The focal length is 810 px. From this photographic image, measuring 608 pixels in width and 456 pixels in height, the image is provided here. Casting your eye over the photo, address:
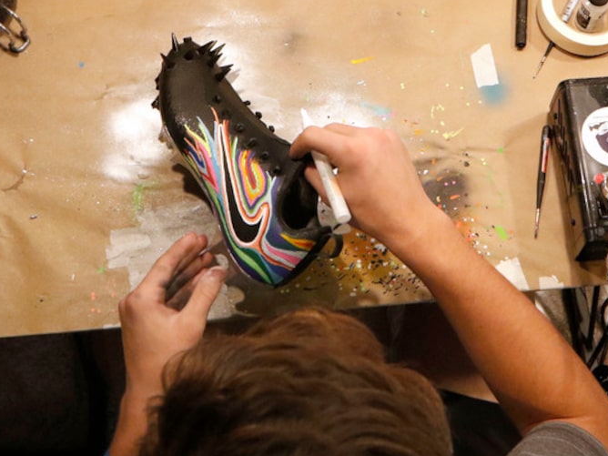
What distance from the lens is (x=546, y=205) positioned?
38.8 inches

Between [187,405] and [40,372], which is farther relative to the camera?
[40,372]

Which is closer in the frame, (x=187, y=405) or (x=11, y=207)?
(x=187, y=405)

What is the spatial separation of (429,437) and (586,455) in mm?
238

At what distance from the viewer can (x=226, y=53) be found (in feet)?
3.34

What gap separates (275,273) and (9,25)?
0.48 m

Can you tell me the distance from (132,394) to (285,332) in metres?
0.23

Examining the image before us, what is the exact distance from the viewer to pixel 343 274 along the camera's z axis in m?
0.96

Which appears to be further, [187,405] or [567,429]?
[567,429]

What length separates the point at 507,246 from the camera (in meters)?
0.97

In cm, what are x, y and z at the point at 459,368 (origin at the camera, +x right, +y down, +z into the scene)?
(20, 18, 111)

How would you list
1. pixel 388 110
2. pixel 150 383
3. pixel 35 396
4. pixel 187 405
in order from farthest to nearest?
pixel 35 396, pixel 388 110, pixel 150 383, pixel 187 405

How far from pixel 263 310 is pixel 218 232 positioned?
11cm

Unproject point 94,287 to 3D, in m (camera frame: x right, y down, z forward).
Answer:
(-0.25, 0.07, 0.94)

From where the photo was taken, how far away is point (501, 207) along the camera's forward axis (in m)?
0.98

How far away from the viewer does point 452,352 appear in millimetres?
1119

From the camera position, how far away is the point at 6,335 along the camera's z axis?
931mm

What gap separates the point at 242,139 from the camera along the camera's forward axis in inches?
36.2

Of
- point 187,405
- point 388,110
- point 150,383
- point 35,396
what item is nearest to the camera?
point 187,405

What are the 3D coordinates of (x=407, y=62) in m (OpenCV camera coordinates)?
(0.13, -0.21, 1.02)

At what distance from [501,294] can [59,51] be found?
616 mm

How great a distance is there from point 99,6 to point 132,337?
459 millimetres

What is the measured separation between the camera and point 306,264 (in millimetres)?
925
